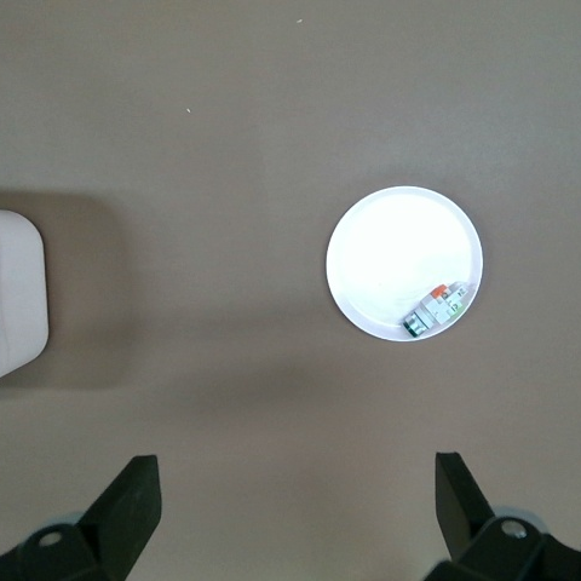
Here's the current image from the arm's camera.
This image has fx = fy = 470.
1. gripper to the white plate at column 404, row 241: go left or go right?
Right
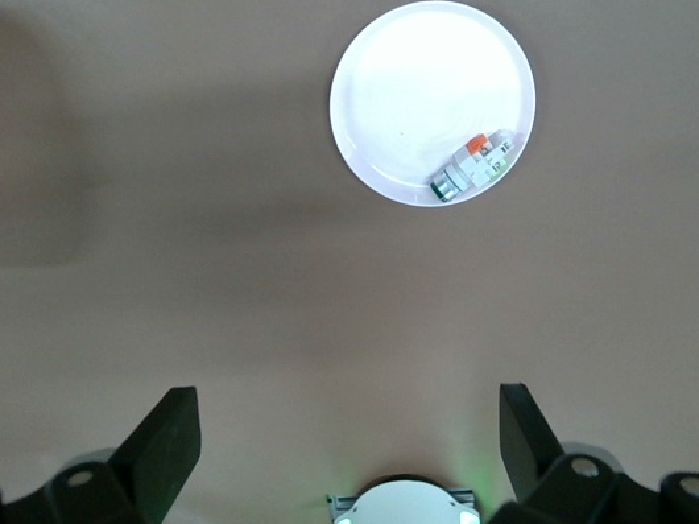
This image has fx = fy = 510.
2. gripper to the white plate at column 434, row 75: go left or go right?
Right
